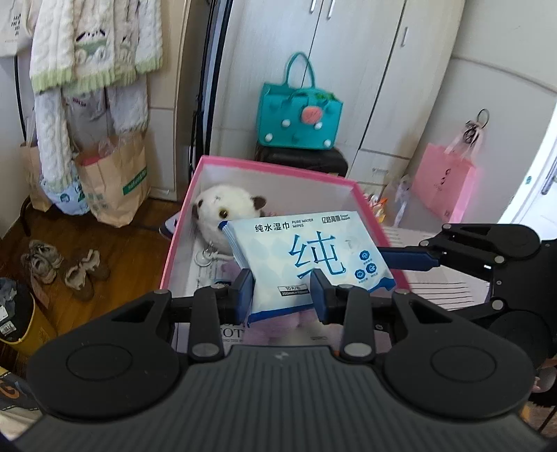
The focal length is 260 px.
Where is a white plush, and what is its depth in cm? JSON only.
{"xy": [221, 203], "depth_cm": 27.1}
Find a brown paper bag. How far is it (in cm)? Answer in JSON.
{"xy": [115, 184], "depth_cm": 84.0}
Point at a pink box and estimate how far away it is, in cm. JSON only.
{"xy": [291, 190], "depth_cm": 33.1}
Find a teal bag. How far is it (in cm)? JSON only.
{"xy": [302, 118], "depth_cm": 84.8}
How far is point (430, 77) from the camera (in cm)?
96.2
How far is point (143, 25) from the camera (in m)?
0.644
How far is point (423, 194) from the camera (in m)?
1.052
